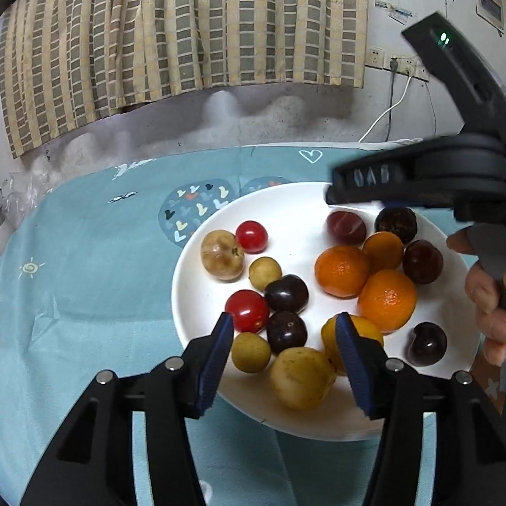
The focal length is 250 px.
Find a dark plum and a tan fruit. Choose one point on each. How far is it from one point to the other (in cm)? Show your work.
Dark plum: pixel (286, 331), depth ≈ 14.9 cm
Tan fruit: pixel (222, 254), depth ≈ 18.7 cm
Gap across the image ≈ 6.9 cm
Depth gap = 18.7 - 14.9 = 3.8 cm
Total distance = √(gap across the image² + depth gap²) = √(6.9² + 3.8²) = 7.9 cm
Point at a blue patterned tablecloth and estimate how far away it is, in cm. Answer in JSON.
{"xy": [83, 260], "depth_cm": 21.8}
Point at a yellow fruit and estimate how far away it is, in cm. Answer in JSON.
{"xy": [302, 377], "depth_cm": 11.4}
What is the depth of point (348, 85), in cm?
65.5
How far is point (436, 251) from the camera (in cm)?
18.5
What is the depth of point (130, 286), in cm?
20.0
